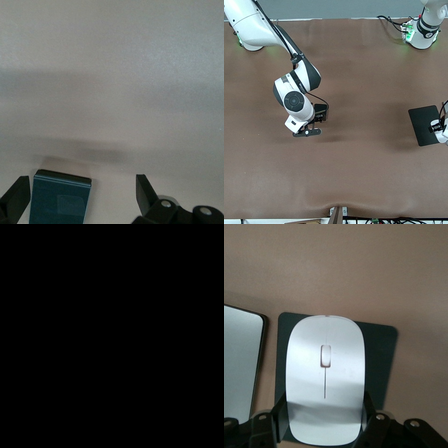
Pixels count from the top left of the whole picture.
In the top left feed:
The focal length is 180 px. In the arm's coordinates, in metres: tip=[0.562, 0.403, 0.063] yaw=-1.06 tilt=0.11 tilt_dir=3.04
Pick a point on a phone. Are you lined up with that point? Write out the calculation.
Phone: at (60, 198)
Where the gripper would land: (88, 150)
Gap right in the picture ≈ -0.034 m
Gap up in the picture ≈ -0.055 m
Picture right, in the arm's axes = (cos(yaw), sin(yaw)) = (cos(-1.06), sin(-1.06)) = (0.489, -0.872)
Picture up, in the arm's axes = (-sin(yaw), cos(yaw)) = (0.872, 0.489)
Move = gap right × picture right + gap up × picture up = -0.034 × (0.489, -0.872) + (-0.055) × (0.872, 0.489) = (-0.065, 0.003) m
New position = tip + move = (0.562, 0.403) + (-0.065, 0.003) = (0.497, 0.406) m
Distance to move = √((-0.065)² + 0.003²) = 0.065 m
Lined up (within 0.02 m)? 0.065 ≥ 0.02, so no
